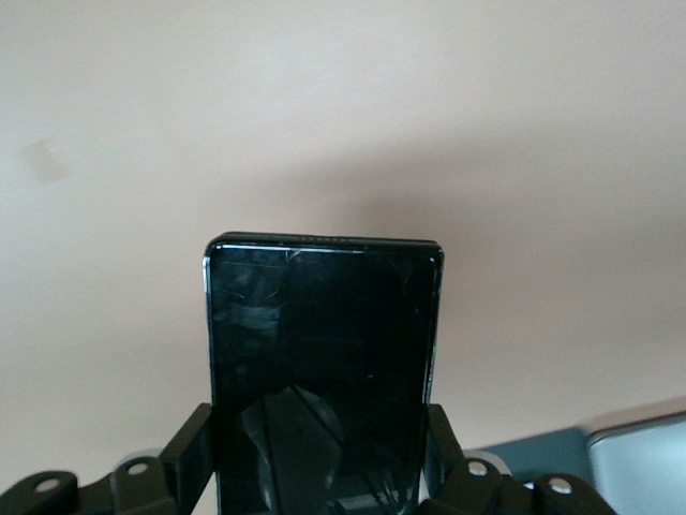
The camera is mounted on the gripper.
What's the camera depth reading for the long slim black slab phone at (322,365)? 12.9 centimetres or so.
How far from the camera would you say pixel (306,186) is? 31.2 centimetres or so.
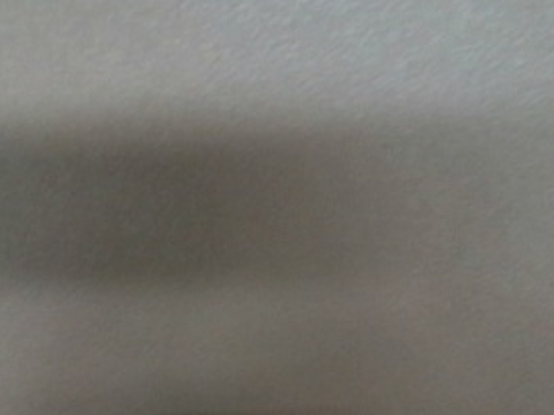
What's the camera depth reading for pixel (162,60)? 13.8 centimetres or so.
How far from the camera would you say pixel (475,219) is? 14.3 centimetres or so.
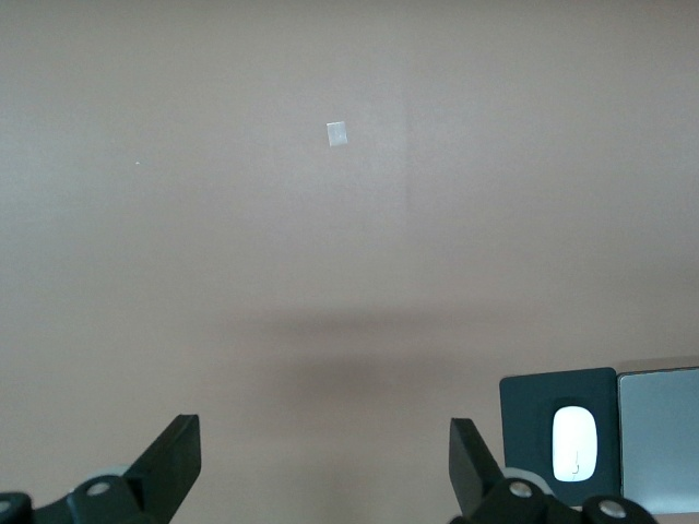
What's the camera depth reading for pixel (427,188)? 56.7 centimetres or so.
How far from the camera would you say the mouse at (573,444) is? 58.6 centimetres or so.
